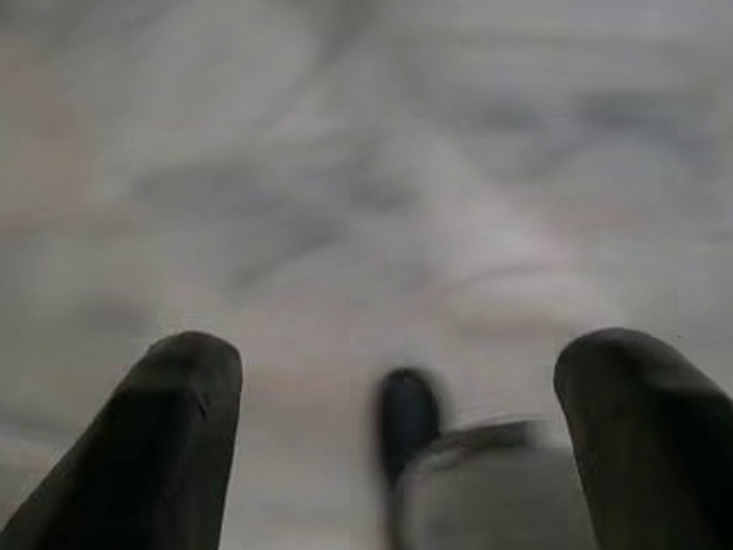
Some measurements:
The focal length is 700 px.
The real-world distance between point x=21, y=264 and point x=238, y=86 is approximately 31.8cm.
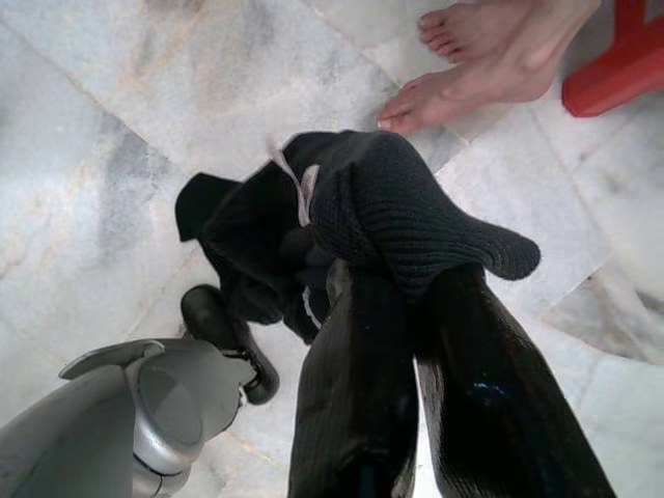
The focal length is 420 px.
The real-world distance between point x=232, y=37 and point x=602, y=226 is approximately 69.4cm.
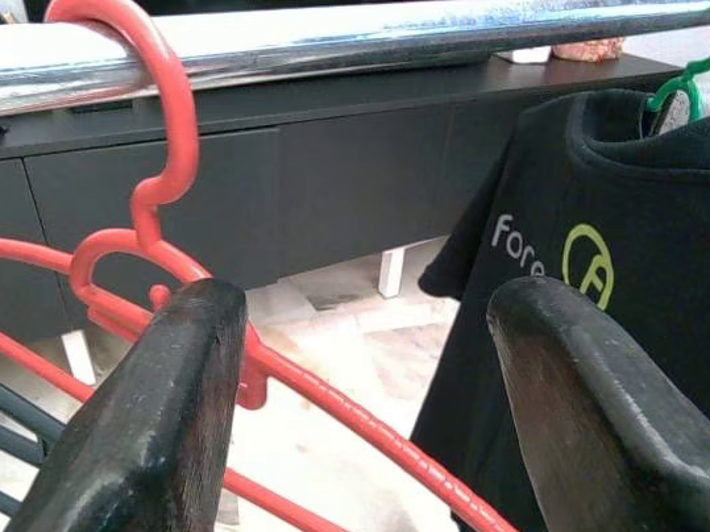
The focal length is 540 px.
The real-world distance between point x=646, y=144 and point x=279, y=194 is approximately 66.8cm.
